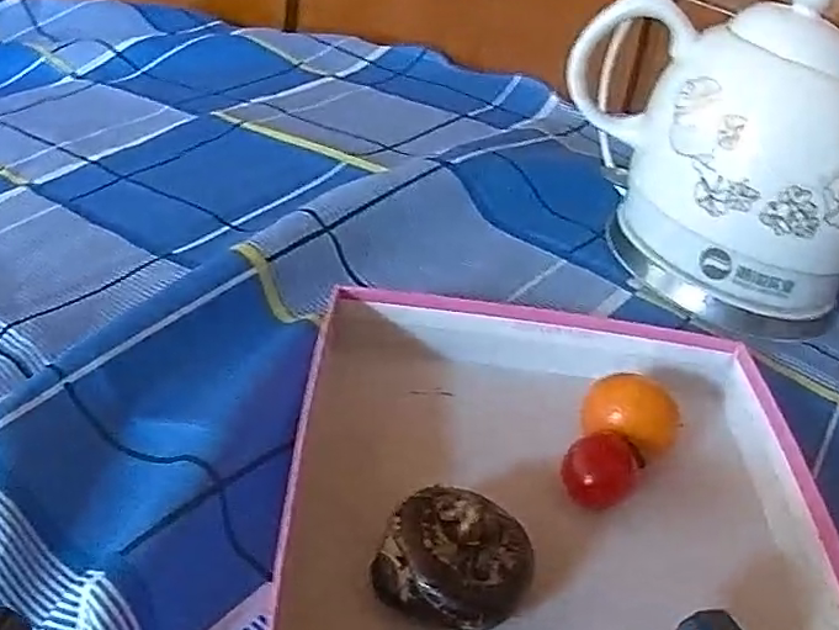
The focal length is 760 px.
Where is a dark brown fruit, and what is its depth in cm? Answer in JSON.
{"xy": [456, 562], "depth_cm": 21.3}
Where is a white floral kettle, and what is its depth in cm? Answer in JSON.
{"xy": [764, 151], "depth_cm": 32.6}
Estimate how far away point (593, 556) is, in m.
0.248
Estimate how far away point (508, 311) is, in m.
0.311
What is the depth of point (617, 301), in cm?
38.2
